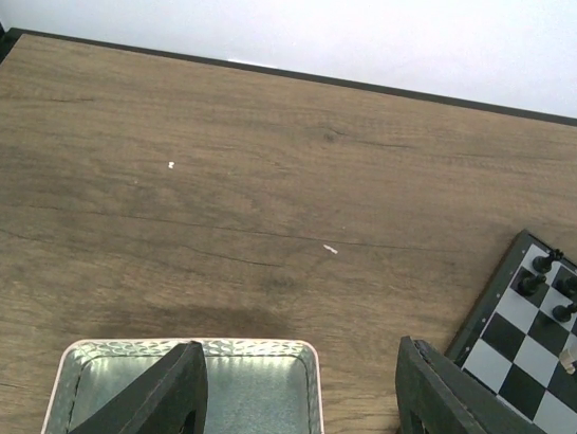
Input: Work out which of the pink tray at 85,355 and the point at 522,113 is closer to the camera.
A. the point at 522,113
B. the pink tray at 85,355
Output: B. the pink tray at 85,355
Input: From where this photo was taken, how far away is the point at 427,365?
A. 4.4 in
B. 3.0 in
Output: B. 3.0 in
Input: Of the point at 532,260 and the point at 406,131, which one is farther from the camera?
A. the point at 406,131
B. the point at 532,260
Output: A. the point at 406,131
